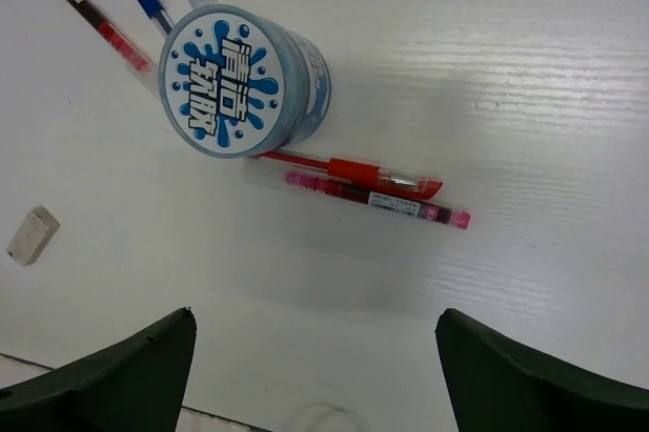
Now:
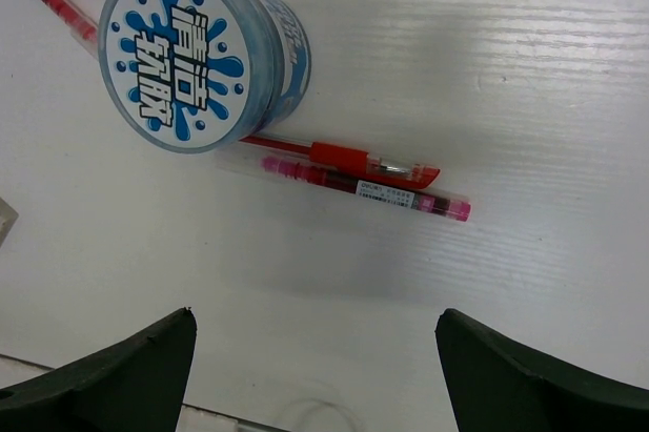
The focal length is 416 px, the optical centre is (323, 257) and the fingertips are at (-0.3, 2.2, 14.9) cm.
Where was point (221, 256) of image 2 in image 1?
[241, 266]
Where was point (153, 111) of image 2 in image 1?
[199, 123]
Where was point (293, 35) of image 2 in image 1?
[318, 65]
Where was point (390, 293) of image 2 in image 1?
[399, 305]
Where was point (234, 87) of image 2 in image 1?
[270, 102]
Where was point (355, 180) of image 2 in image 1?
[367, 191]
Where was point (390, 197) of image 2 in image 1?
[399, 206]
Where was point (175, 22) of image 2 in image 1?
[224, 51]
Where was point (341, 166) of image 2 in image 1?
[355, 179]
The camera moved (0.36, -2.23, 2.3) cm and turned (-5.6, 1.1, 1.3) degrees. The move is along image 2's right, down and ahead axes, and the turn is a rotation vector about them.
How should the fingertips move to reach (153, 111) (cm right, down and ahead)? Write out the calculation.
In image 1: (199, 123)
Lens distortion: small
With the camera's turn undone = (199, 123) rotated by (5.6, -1.1, -1.3) degrees = (182, 79)
Parallax in y = 79 − 111 = -32 px
Pixels from centre = 79 − 257 = -178 px
Depth = (focal length × move down − pixels from centre × move ahead) ÷ parallax = (416 × (-2.23) − (-178) × 2.3) ÷ (-32) = (-927.68 − (-409.4)) ÷ (-32) = -518.28 ÷ (-32) = 16.2 cm
Right of the camera = (x − centre x) × depth ÷ focal length = (153 − 323) × 16.2 ÷ 416 = -6.6 cm
Down from the camera = (y − centre y) × depth ÷ focal length = (111 − 257) × 16.2 ÷ 416 = -5.7 cm
From the fingertips = (right, down, depth) − fingertips = (-6.6, -5.7, 16.2) − (-0.3, 2.2, 14.9) = (-6.3, -7.9, 1.3) cm
Between the fingers? no
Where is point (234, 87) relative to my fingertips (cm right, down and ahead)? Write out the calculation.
In image 1: (270, 102)
Lens distortion: small
With the camera's turn undone = (270, 102) rotated by (5.6, -1.1, -1.3) degrees = (255, 55)
Parallax in y = 55 − 87 = -32 px
Pixels from centre = 55 − 257 = -202 px
Depth = (focal length × move down − pixels from centre × move ahead) ÷ parallax = (416 × (-2.23) − (-202) × 2.3) ÷ (-32) = (-927.68 − (-464.6)) ÷ (-32) = -463.08 ÷ (-32) = 14.5 cm
Right of the camera = (x − centre x) × depth ÷ focal length = (234 − 323) × 14.5 ÷ 416 = -3.1 cm
Down from the camera = (y − centre y) × depth ÷ focal length = (87 − 257) × 14.5 ÷ 416 = -5.9 cm
From the fingertips = (right, down, depth) − fingertips = (-3.1, -5.9, 14.5) − (-0.3, 2.2, 14.9) = (-2.8, -8.1, -0.4) cm
Between the fingers? no
